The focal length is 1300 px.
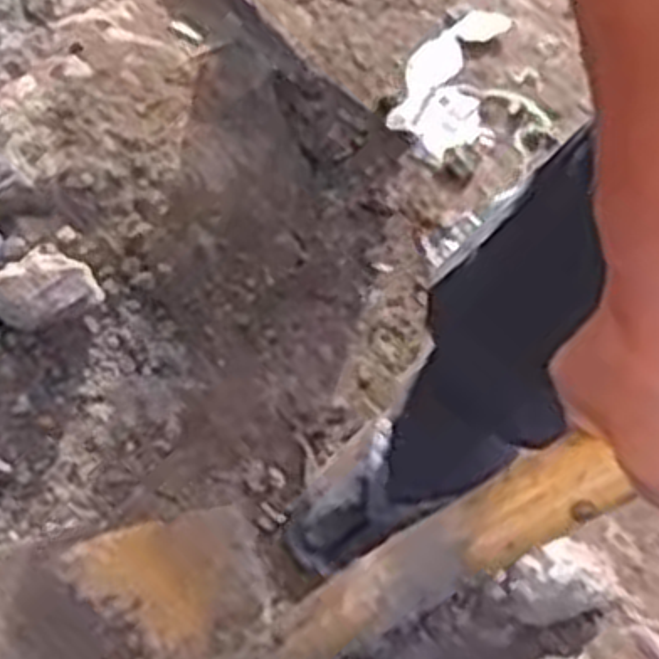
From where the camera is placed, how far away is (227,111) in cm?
100.2

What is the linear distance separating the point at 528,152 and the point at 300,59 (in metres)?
0.21

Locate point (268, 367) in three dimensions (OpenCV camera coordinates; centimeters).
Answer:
(-4.6, 2.8, 96.0)

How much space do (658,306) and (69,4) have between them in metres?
0.67

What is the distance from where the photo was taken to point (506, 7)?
1171mm

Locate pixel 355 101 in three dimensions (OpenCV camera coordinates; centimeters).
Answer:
(2.0, -18.7, 107.9)

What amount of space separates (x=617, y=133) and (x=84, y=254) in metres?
0.57

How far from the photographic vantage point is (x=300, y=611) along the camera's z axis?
0.61m

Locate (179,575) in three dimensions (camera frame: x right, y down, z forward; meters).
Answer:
(-0.083, 0.136, 0.715)

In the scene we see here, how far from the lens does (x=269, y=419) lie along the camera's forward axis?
0.95m

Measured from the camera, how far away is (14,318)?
2.911 feet

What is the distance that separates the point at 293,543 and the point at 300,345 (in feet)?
0.50

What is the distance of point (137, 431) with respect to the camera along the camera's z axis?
90.7 centimetres

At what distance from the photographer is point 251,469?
3.032ft

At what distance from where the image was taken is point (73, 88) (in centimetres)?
95.2

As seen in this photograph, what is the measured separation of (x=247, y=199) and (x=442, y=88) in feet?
0.73

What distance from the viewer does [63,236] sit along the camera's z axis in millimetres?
921

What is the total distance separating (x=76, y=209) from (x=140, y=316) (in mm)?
91
